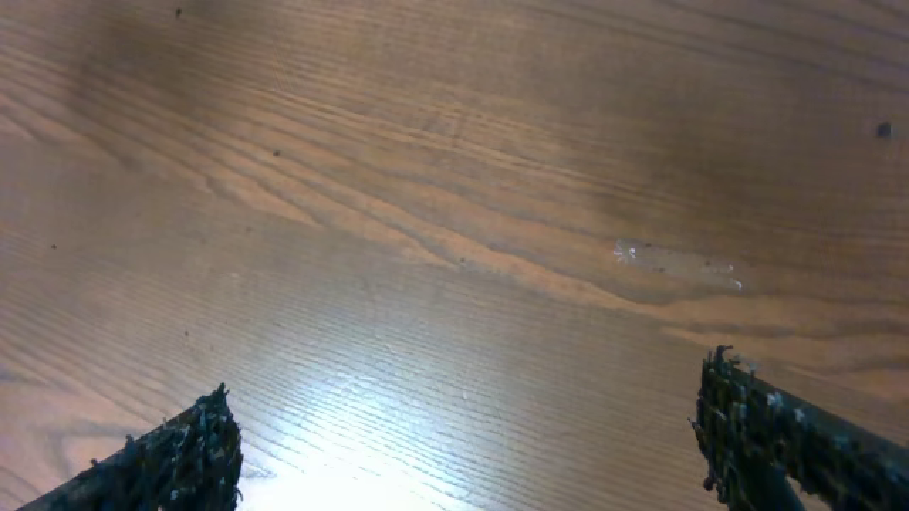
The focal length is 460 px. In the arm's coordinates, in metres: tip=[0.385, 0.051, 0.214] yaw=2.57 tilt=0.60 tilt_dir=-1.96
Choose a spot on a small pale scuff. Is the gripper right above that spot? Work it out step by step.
Small pale scuff: pixel (675, 259)
Going straight down, the gripper lands at: (490, 355)
Offset right in the image ≈ 0.123 m
Offset up in the image ≈ 0.064 m
Image right, in the arm's axes = (cos(yaw), sin(yaw)) = (cos(2.57), sin(2.57)) = (-0.841, 0.541)
Image up, in the arm's axes = (-sin(yaw), cos(yaw)) = (-0.541, -0.841)
Move = offset right * image right + offset up * image up = 0.123 * (-0.841, 0.541) + 0.064 * (-0.541, -0.841) = (-0.138, 0.013) m
Goal = tip + move = (0.385, 0.051) + (-0.138, 0.013) = (0.247, 0.064) m
Distance to move = sqrt((-0.138)^2 + 0.013^2) = 0.139 m
Lined up (within 0.02 m)? 0.139 >= 0.02, so no
